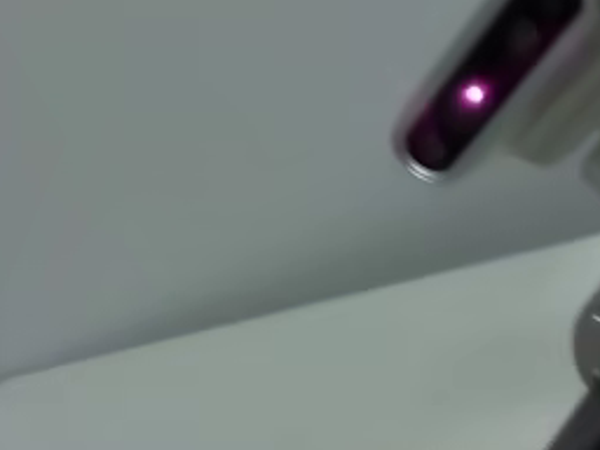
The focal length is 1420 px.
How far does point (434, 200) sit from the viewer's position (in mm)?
801

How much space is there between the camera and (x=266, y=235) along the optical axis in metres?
0.815

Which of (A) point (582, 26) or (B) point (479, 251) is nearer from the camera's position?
(A) point (582, 26)

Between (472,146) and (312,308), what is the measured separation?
1.409ft

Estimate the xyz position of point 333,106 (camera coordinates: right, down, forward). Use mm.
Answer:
(18, -64, 778)

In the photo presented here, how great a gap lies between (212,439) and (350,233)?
0.154 m

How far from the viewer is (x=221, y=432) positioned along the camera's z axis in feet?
2.392

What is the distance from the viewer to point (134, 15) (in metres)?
0.757

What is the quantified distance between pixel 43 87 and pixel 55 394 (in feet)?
0.594

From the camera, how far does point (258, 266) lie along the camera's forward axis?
82.5 cm

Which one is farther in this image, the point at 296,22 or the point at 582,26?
the point at 296,22

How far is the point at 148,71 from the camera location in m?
0.772

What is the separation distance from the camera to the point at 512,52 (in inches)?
14.58

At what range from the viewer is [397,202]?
80.3cm

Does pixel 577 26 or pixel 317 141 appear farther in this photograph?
pixel 317 141

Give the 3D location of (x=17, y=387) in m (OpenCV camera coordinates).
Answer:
(-0.169, 0.099, 0.846)

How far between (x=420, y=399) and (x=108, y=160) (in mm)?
227

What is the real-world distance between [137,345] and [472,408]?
0.249 m

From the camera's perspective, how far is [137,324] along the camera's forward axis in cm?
84.7

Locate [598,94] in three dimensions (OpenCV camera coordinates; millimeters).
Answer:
(76, -33, 384)

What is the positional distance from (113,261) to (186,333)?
63mm
